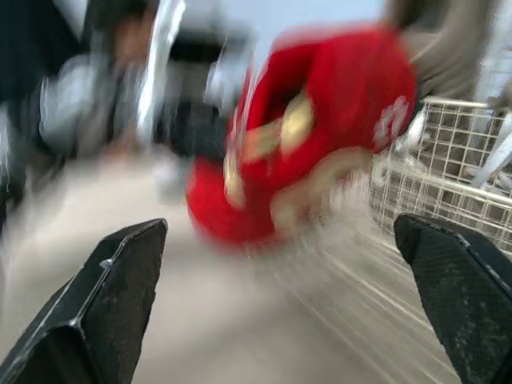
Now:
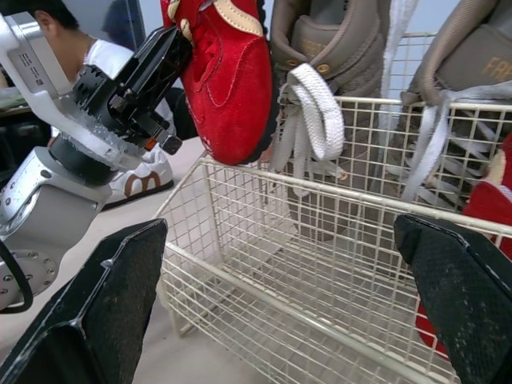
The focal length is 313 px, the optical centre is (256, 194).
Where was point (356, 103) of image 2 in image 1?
[444, 105]
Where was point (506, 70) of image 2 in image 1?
out of view
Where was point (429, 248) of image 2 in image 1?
on the gripper
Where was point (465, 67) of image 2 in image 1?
out of view
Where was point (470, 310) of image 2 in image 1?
on the gripper
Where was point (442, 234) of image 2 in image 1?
on the gripper
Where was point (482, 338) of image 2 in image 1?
on the gripper
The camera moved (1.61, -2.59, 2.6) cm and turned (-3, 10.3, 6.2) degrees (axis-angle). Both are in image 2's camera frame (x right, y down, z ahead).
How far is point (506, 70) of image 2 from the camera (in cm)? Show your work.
Match in image 1: out of view, so can't triangulate
Depth by eye: about 18.2 cm
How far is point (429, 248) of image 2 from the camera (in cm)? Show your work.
Match in image 1: it moves with the camera, so can't triangulate
Depth by eye: about 8.3 cm
